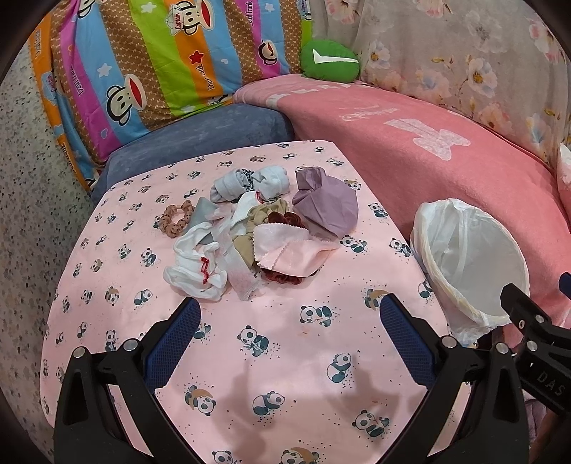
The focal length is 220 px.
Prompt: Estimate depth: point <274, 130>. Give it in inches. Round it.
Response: 30 in

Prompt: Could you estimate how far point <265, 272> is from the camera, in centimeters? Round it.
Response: 24 cm

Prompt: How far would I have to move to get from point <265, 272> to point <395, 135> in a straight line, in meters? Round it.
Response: 0.45 m

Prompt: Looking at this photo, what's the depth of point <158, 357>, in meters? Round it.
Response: 0.06 m

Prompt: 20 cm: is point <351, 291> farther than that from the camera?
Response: Yes

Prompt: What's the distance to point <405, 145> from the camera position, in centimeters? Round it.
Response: 43 cm

